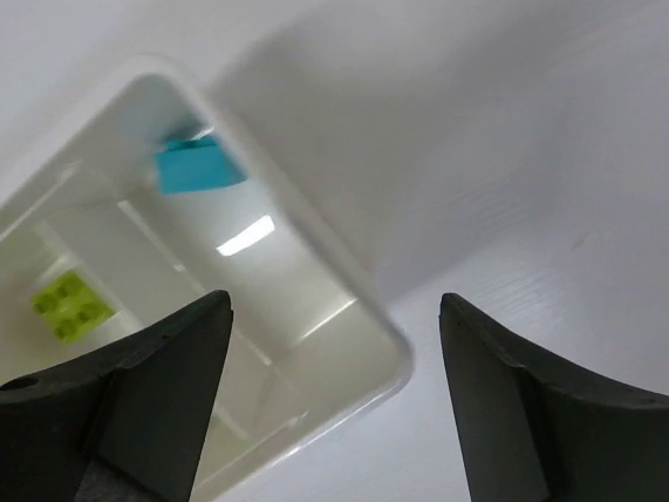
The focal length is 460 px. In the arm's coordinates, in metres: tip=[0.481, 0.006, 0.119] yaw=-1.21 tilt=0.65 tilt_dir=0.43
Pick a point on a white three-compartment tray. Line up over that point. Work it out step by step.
White three-compartment tray: pixel (315, 352)
Spot straight below the gripper: (351, 239)
Offset right in the picture ≈ -0.016 m
Offset up in the picture ≈ -0.054 m
Picture right, in the arm's axes = (cos(yaw), sin(yaw)) = (cos(-1.21), sin(-1.21)) = (0.353, -0.936)
Picture up, in the arm's axes = (-sin(yaw), cos(yaw)) = (0.936, 0.353)
Move = offset right * picture right + offset up * picture up = -0.016 * (0.353, -0.936) + (-0.054) * (0.936, 0.353) = (-0.056, -0.004) m
Goal = tip + move = (0.481, 0.006) + (-0.056, -0.004) = (0.425, 0.002) m
Length of the move = sqrt((-0.056)^2 + (-0.004)^2) = 0.056 m
Already lined up (within 0.02 m)? 0.056 >= 0.02, so no
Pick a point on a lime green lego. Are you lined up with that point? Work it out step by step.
Lime green lego: pixel (66, 303)
Spot straight below the gripper: (351, 239)
Offset right in the picture ≈ -0.145 m
Offset up in the picture ≈ -0.031 m
Picture right, in the arm's axes = (cos(yaw), sin(yaw)) = (cos(-1.21), sin(-1.21)) = (0.353, -0.936)
Picture up, in the arm's axes = (-sin(yaw), cos(yaw)) = (0.936, 0.353)
Move = offset right * picture right + offset up * picture up = -0.145 * (0.353, -0.936) + (-0.031) * (0.936, 0.353) = (-0.080, 0.125) m
Goal = tip + move = (0.481, 0.006) + (-0.080, 0.125) = (0.401, 0.131) m
Length of the move = sqrt((-0.080)^2 + 0.125^2) = 0.148 m
Lined up (within 0.02 m)? 0.148 >= 0.02, so no
